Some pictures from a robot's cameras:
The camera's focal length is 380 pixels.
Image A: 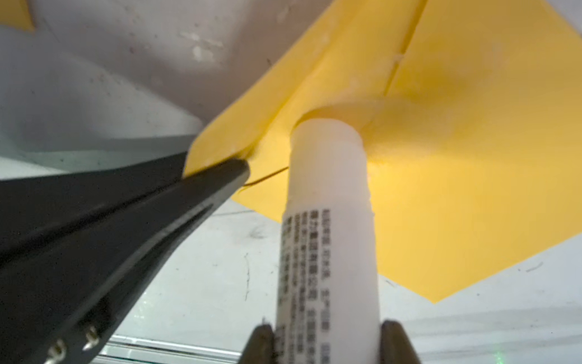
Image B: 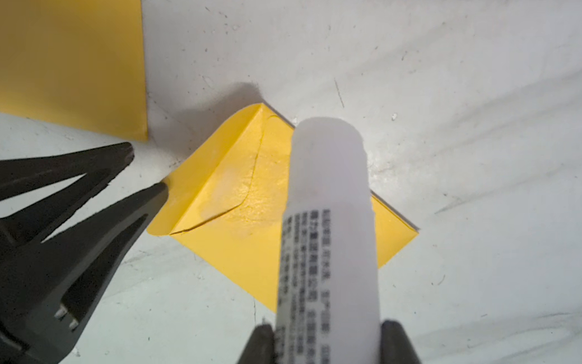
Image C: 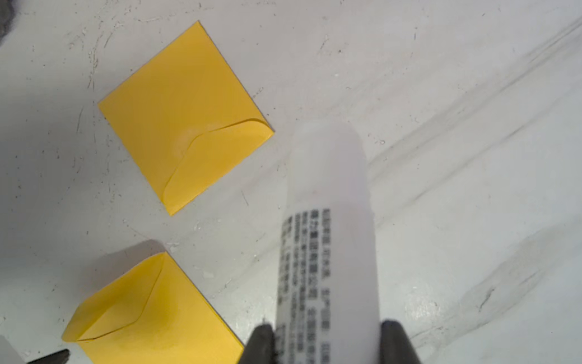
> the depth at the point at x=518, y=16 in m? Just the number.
0.272
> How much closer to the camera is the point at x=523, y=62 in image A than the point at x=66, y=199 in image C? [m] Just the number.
0.263
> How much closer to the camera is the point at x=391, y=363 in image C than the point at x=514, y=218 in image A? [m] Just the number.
0.050
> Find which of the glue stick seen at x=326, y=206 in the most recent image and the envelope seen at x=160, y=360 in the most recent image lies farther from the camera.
envelope
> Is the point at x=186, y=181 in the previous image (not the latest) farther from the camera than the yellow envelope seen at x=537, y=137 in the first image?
Yes.
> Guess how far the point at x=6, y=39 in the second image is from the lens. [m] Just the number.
0.219
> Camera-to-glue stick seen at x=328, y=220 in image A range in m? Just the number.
0.092
